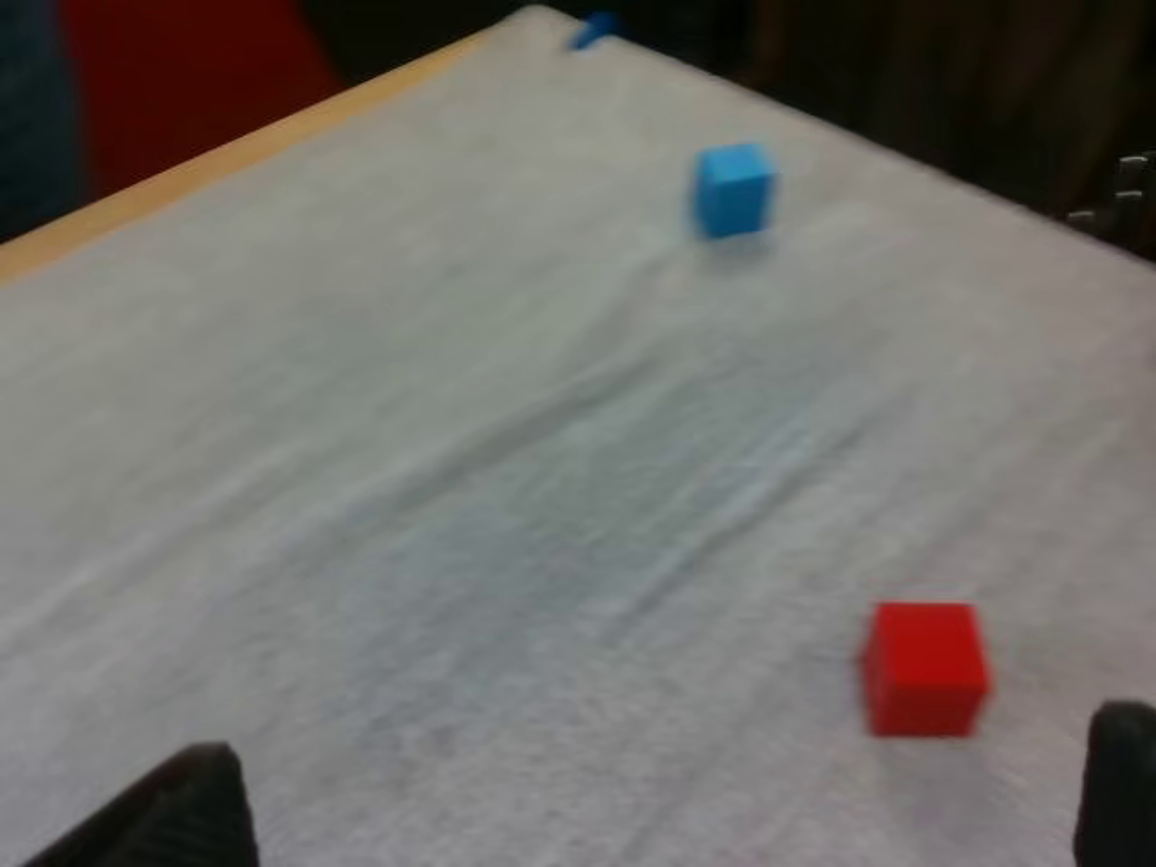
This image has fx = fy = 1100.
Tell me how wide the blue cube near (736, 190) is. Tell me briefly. Around 1.9 in, I'd say.
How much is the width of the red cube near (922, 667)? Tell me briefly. Something like 1.9 in.
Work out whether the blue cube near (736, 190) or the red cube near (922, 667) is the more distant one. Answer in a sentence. The farther one is the blue cube.
